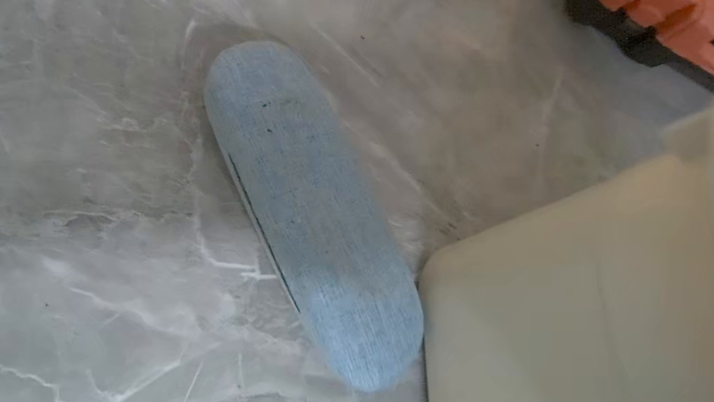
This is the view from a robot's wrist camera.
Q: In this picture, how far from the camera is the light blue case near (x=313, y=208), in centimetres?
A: That's 20.8 centimetres.
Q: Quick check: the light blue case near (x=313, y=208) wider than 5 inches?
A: No.
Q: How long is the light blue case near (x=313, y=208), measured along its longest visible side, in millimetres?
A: It comes to about 161 millimetres.
